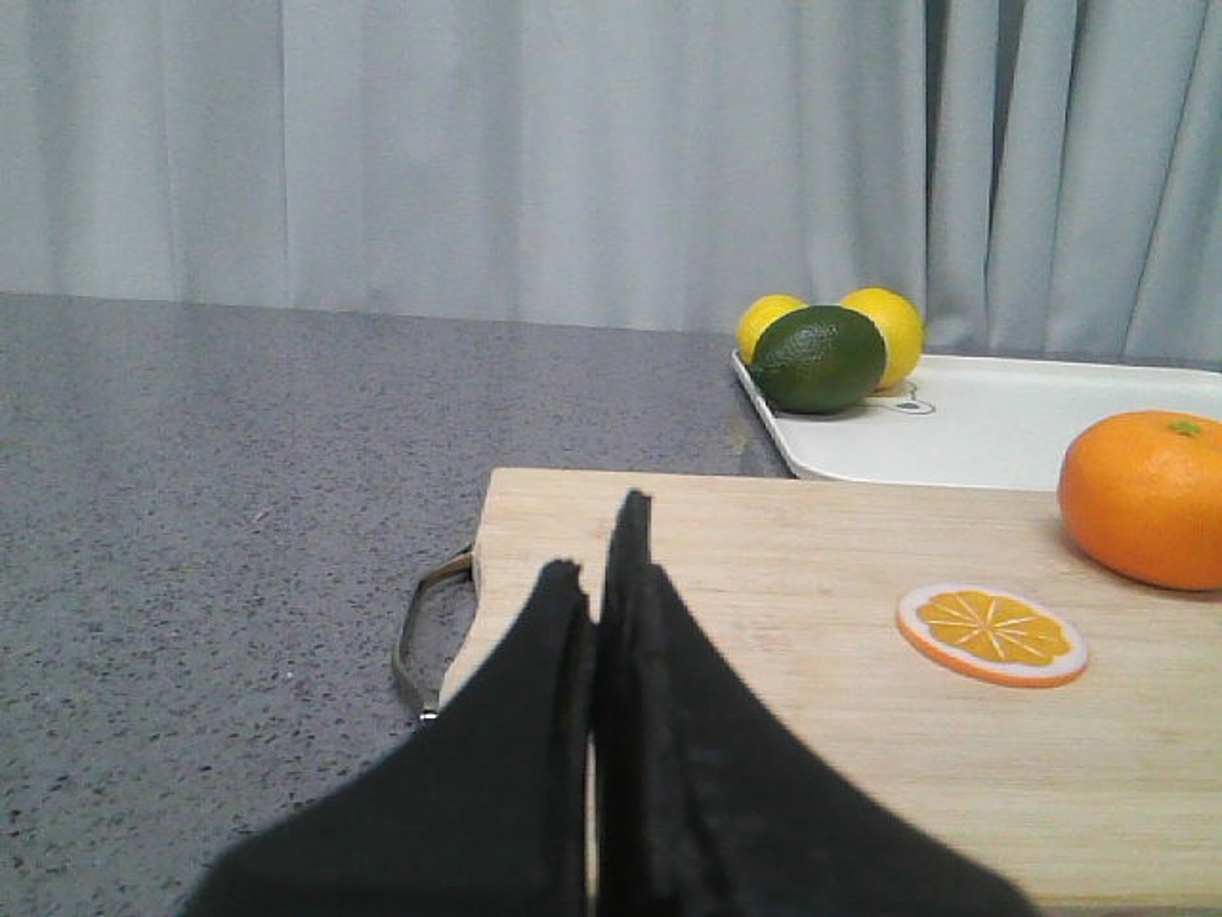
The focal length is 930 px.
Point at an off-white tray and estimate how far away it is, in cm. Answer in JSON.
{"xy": [969, 421], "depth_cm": 57.8}
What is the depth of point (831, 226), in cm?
76.2
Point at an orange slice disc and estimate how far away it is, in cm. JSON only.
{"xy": [990, 635], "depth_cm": 30.0}
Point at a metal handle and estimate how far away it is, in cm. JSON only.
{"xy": [422, 698], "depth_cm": 27.4}
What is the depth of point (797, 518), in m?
0.385
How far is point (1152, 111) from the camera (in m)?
0.741
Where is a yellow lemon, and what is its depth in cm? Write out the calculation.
Position in the image: (898, 319)
Edge pixels: (869, 287), (909, 371)
Size in pixels = √((909 − 869)² + (371 − 287)²) = 93 px
Actual size ≈ 6.4 cm
Distance = focal length × actual size / size in pixels = 930 × 6.4 / 93 = 64.0 cm
